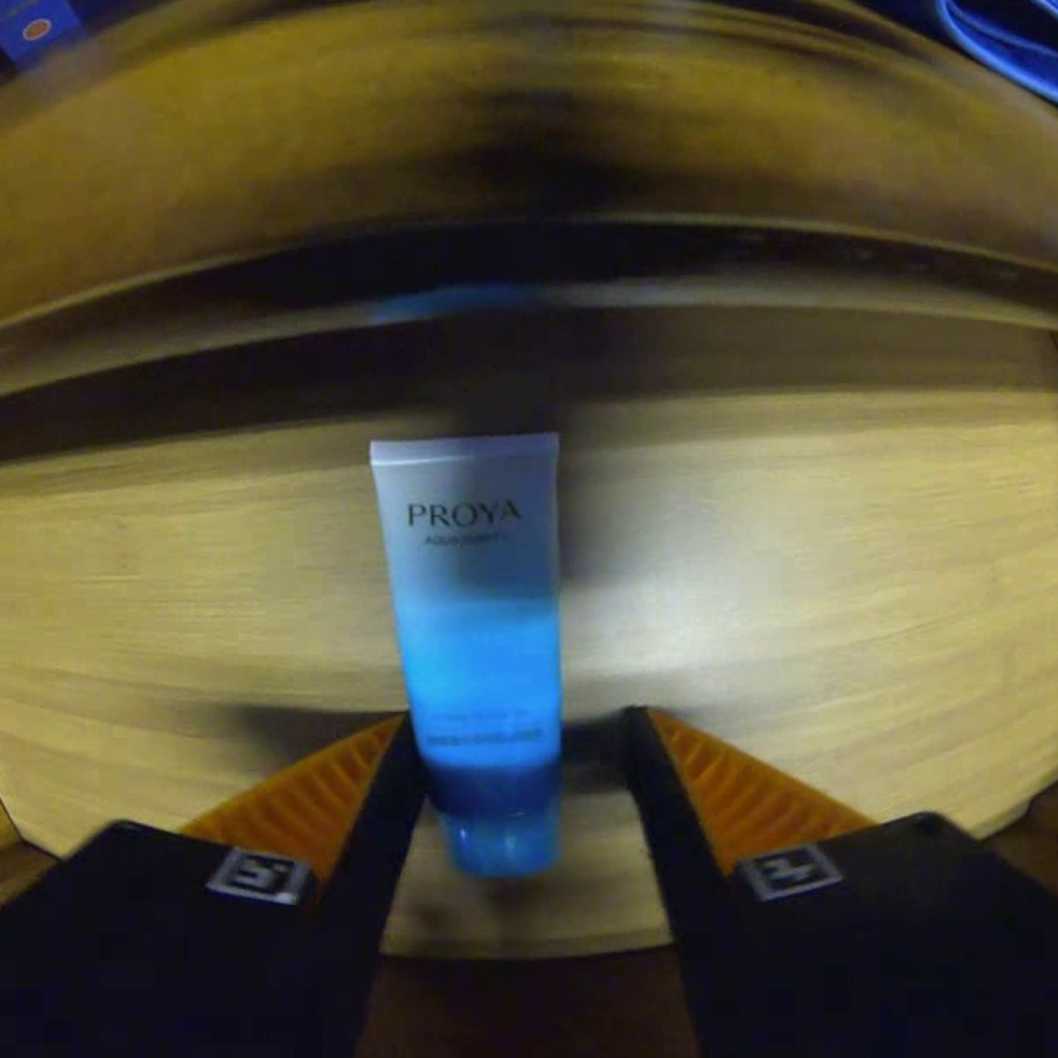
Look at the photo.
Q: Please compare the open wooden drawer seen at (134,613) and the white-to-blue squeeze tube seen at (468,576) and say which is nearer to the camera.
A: the white-to-blue squeeze tube
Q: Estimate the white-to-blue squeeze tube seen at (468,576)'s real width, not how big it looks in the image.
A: 3.3 cm
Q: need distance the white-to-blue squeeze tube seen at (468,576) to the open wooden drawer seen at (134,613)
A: 12.4 cm
